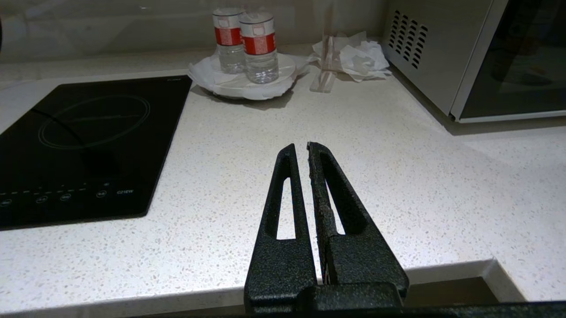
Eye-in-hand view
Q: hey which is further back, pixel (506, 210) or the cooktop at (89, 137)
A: cooktop at (89, 137)
